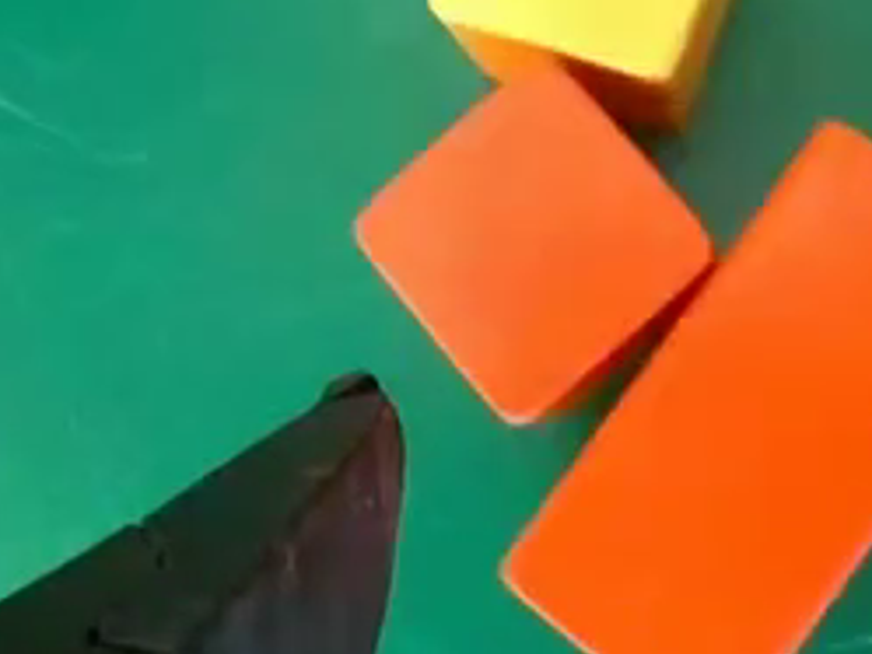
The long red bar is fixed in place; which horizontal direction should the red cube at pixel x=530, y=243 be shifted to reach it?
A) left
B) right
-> B
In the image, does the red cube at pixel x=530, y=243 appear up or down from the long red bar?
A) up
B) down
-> A
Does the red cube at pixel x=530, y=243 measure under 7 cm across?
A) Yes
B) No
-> A
